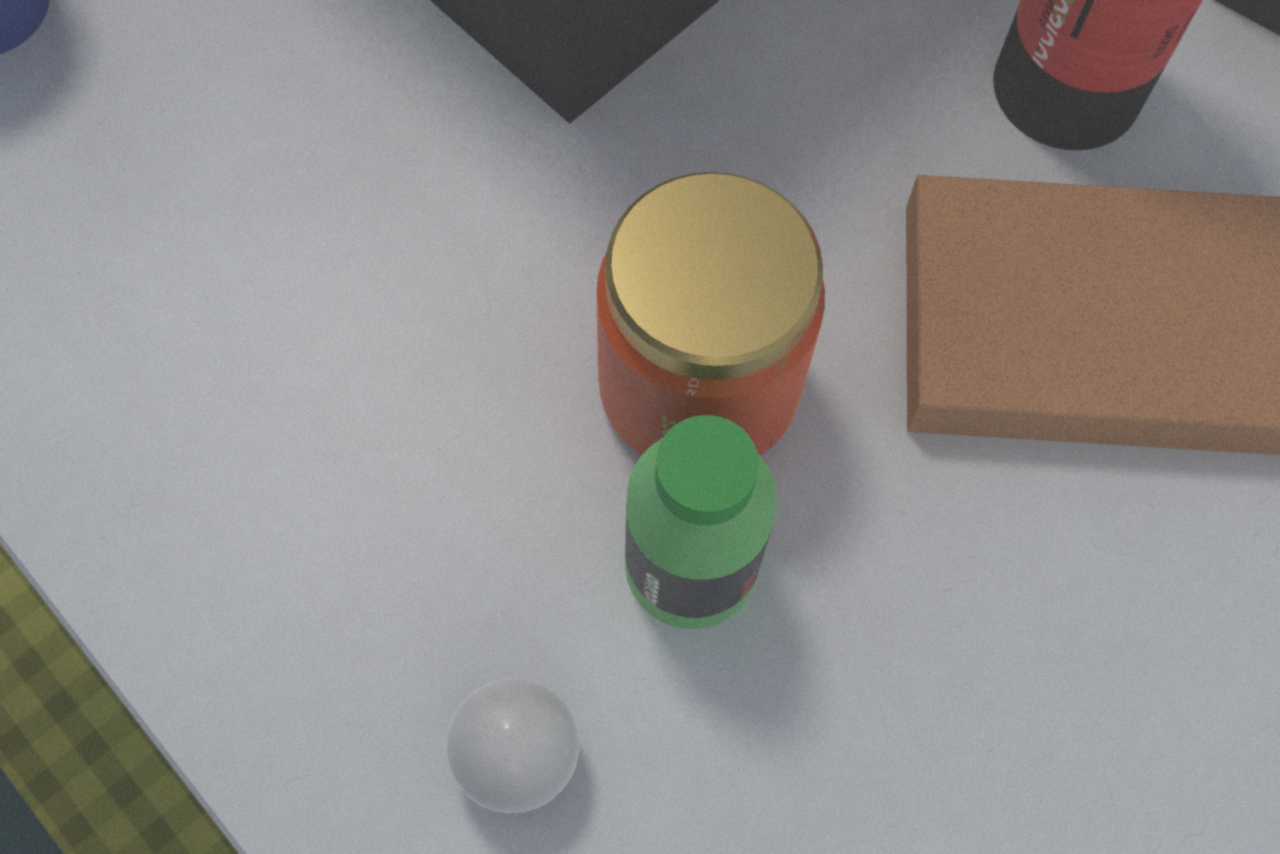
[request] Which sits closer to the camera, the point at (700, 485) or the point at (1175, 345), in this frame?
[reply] the point at (700, 485)
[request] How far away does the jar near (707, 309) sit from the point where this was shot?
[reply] 18.9 in
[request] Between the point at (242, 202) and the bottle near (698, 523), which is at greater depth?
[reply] the point at (242, 202)
